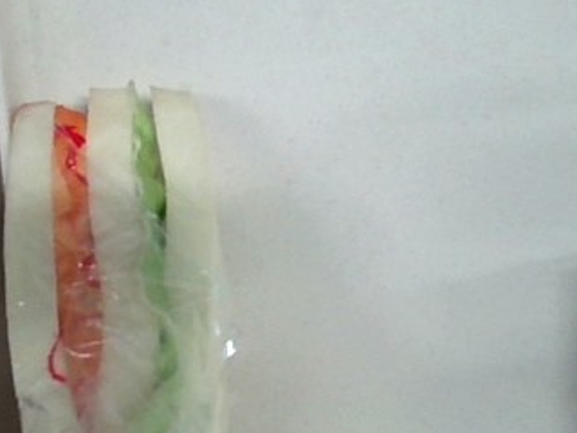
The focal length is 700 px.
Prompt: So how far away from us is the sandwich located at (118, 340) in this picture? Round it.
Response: Around 0.13 m.

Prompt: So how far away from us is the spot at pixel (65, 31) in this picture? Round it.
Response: Around 0.20 m.

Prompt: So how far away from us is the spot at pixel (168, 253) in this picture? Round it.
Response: Around 0.15 m.

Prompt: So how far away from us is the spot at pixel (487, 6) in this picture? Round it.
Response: Around 0.22 m.

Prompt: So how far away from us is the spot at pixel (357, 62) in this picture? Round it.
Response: Around 0.21 m.

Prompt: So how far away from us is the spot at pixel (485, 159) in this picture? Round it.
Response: Around 0.22 m.

